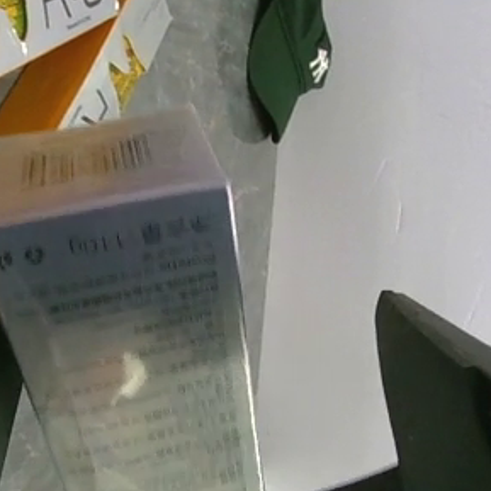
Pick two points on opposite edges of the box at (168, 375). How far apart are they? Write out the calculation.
Real size ~ 3.7 cm
Opposite edges: (29, 392), (246, 367)
Size in pixels = sqrt((246 - 29)**2 + (392 - 367)**2) = 218 px
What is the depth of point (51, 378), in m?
0.111
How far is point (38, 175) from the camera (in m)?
0.106
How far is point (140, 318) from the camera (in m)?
0.108
